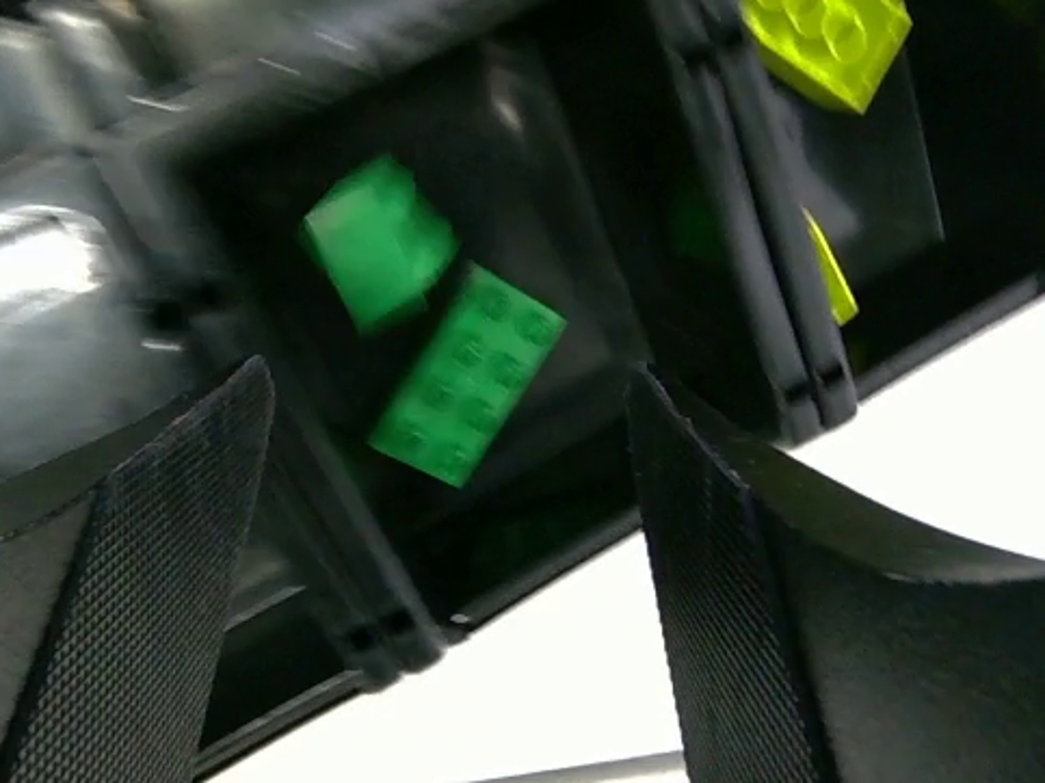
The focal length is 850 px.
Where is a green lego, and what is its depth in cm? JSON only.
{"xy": [485, 355], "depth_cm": 25.6}
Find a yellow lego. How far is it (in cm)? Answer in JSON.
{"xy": [831, 29], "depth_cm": 24.8}
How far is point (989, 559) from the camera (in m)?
0.07
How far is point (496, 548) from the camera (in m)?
0.26
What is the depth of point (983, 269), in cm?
28.1
